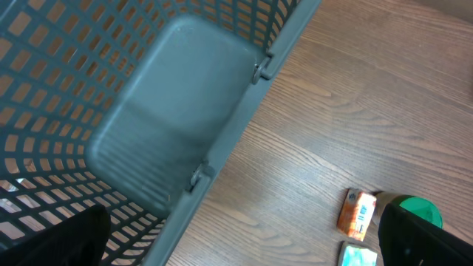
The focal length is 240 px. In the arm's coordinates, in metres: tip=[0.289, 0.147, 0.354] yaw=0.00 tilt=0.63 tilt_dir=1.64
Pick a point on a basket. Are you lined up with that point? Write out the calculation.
Basket: at (137, 77)
Where the gripper would land if it went straight down: (245, 184)
Offset right in the picture ≈ -0.211 m
Offset up in the picture ≈ 0.202 m
Picture right, in the arm's axes = (cos(yaw), sin(yaw)) = (cos(0.00), sin(0.00)) = (1.000, 0.000)
Picture up, in the arm's axes = (-sin(yaw), cos(yaw)) = (0.000, 1.000)
Move = offset right × picture right + offset up × picture up = -0.211 × (1.000, 0.000) + 0.202 × (0.000, 1.000) = (-0.211, 0.202) m
Goal = tip + move = (0.289, 0.147) + (-0.211, 0.202) = (0.078, 0.349) m
Distance to move = √((-0.211)² + 0.202²) = 0.292 m
Lined up (within 0.02 m)? 0.292 ≥ 0.02, so no
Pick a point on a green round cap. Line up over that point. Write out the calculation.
Green round cap: at (417, 205)
Where the gripper would land if it went straight down: (245, 184)
Offset right in the picture ≈ 0.253 m
Offset up in the picture ≈ -0.025 m
Picture right, in the arm's axes = (cos(yaw), sin(yaw)) = (cos(0.00), sin(0.00)) = (1.000, 0.000)
Picture up, in the arm's axes = (-sin(yaw), cos(yaw)) = (0.000, 1.000)
Move = offset right × picture right + offset up × picture up = 0.253 × (1.000, 0.000) + (-0.025) × (0.000, 1.000) = (0.253, -0.025) m
Goal = tip + move = (0.289, 0.147) + (0.253, -0.025) = (0.542, 0.122) m
Distance to move = √(0.253² + (-0.025)²) = 0.254 m
Lined up before moving (within 0.02 m)? 0.254 ≥ 0.02, so no
